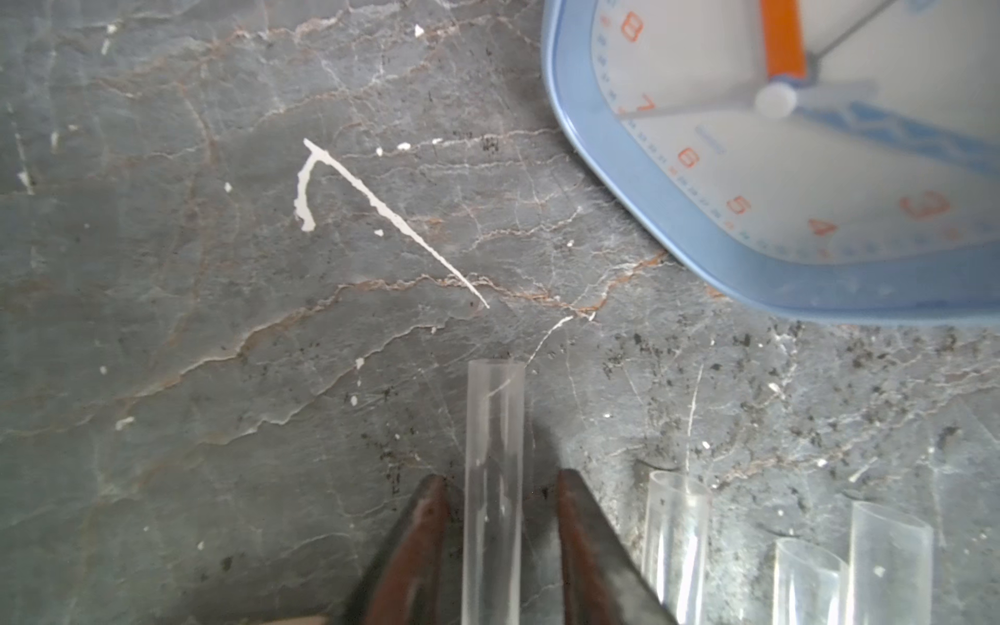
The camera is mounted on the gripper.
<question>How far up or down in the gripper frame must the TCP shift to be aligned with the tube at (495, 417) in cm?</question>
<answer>up by 1.4</answer>
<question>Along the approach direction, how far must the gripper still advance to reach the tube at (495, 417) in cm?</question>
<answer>1.3</answer>
